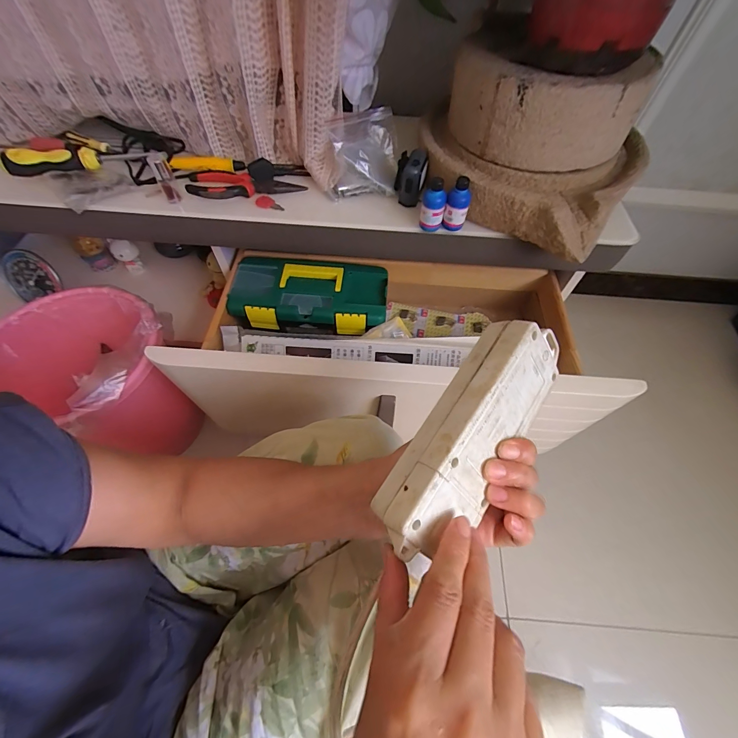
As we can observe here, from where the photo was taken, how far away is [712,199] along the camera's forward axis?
72.3 centimetres

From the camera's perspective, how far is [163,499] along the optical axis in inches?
10.94

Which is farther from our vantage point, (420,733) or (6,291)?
(6,291)

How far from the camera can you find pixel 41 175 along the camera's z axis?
0.44 meters

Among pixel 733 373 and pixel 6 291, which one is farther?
pixel 733 373

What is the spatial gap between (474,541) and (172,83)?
23.19 inches

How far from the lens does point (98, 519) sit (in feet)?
0.77

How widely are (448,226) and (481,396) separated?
0.31m

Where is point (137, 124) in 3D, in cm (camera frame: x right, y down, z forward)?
(-32.9, -34.8, 47.9)

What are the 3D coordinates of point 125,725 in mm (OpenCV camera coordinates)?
(-185, 270, 255)

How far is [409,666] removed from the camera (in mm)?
137

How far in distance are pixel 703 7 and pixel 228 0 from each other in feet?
2.26

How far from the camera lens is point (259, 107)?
440 mm

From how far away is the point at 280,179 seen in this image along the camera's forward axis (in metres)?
0.48

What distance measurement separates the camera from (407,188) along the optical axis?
447 mm

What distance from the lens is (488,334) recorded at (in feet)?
0.81

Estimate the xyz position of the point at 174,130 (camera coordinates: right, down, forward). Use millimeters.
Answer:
(-275, -337, 476)

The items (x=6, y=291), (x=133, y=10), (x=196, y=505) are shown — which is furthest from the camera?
(x=6, y=291)

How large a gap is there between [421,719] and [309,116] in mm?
544

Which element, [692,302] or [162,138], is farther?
[692,302]

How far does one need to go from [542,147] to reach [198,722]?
0.65 meters

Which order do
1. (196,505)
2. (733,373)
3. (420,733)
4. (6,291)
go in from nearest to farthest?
(420,733) → (196,505) → (6,291) → (733,373)

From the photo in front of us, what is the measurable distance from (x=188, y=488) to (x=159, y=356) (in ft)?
0.63
